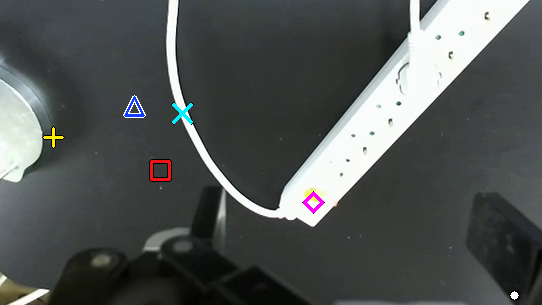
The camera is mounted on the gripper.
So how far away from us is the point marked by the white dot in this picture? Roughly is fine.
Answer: 132 millimeters
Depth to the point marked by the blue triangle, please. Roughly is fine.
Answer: 544 millimeters
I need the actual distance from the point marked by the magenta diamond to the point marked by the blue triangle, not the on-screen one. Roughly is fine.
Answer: 241 millimeters
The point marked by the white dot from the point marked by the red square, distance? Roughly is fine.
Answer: 504 millimeters
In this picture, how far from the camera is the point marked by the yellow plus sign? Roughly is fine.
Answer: 598 millimeters
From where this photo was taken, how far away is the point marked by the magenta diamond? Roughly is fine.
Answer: 515 millimeters
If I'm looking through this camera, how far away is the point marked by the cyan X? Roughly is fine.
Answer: 520 millimeters
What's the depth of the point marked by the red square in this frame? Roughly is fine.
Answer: 589 millimeters
